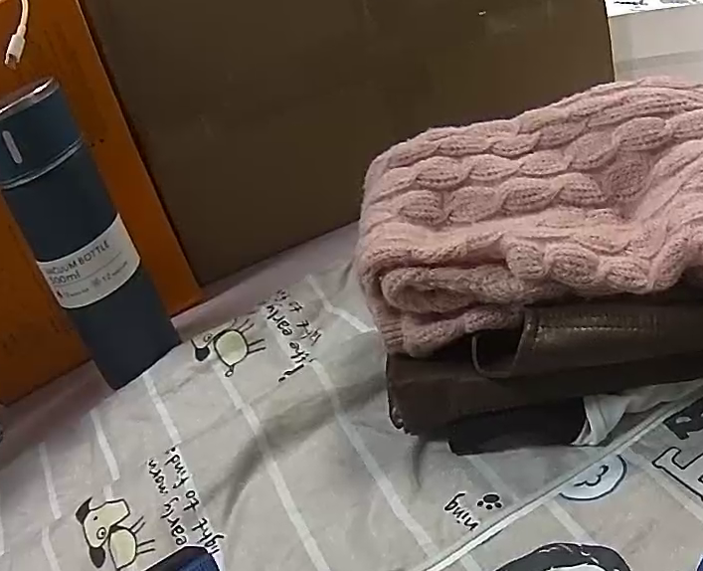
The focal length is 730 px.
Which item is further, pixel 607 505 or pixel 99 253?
pixel 99 253

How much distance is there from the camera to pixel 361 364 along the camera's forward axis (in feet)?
1.406

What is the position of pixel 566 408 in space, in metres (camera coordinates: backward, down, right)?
(-0.362, 0.061, 0.108)

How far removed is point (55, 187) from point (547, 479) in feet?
1.110

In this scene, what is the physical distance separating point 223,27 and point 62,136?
16.0 cm

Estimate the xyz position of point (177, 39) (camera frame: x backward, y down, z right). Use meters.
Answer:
(-0.526, -0.184, -0.132)

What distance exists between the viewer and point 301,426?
40.8cm

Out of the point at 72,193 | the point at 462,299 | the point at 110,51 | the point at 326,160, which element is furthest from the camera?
the point at 326,160

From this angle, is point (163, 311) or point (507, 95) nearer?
point (163, 311)

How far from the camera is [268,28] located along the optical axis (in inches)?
21.43

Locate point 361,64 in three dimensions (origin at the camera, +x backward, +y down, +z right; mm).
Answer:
(-578, -177, 5)

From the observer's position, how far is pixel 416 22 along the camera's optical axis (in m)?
0.575

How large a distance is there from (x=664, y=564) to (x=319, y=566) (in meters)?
0.157

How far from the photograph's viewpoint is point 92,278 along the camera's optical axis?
475 millimetres

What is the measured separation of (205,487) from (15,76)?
322mm

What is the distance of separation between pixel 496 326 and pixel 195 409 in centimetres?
21.6

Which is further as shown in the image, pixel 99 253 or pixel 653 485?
pixel 99 253

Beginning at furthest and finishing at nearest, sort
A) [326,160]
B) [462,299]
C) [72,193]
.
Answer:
1. [326,160]
2. [72,193]
3. [462,299]

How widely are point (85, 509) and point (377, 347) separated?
19.5cm

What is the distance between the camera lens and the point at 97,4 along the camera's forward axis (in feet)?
1.624

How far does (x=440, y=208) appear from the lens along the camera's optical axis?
1.271 ft

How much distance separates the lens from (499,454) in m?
0.355

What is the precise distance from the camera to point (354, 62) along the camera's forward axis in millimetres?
576
